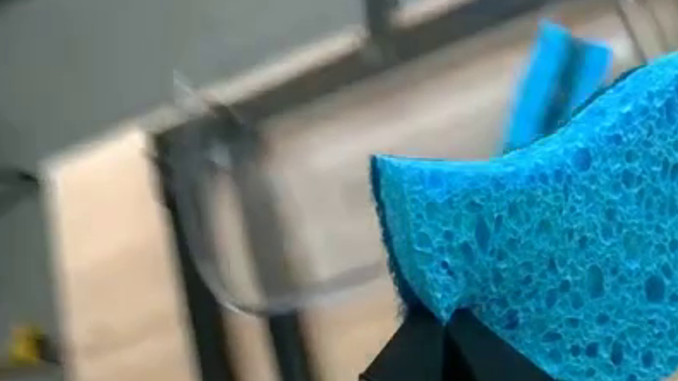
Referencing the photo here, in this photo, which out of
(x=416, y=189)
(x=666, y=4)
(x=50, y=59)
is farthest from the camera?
(x=50, y=59)

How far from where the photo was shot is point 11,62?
72.89 inches

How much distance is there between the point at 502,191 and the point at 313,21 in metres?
0.359

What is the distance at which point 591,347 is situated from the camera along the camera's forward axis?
10.3cm

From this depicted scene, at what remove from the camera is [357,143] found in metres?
0.399

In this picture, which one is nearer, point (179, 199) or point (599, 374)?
point (599, 374)

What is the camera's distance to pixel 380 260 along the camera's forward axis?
36.9cm

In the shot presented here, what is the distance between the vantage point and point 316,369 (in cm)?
36.2

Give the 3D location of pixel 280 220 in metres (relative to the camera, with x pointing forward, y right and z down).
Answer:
(0.402, -0.040, 0.022)

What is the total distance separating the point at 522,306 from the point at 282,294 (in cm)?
28.9

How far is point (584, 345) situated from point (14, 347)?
1708 mm

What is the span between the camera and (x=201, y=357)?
1.228 ft

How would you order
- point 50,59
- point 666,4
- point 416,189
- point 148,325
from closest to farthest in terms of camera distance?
point 416,189, point 666,4, point 148,325, point 50,59

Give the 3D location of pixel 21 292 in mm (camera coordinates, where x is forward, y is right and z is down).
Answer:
(1553, -844, 277)

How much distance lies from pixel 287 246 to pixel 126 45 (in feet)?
4.954

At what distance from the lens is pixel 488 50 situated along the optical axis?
0.384 m

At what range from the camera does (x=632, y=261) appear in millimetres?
102

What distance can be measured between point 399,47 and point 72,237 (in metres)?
0.297

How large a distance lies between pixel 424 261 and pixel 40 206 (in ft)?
5.710

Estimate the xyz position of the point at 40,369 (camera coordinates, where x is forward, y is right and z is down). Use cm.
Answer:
(145.7, -75.7, 46.0)

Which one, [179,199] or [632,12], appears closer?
[632,12]

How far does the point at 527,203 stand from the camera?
9.8 cm

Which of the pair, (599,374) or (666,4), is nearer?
(599,374)
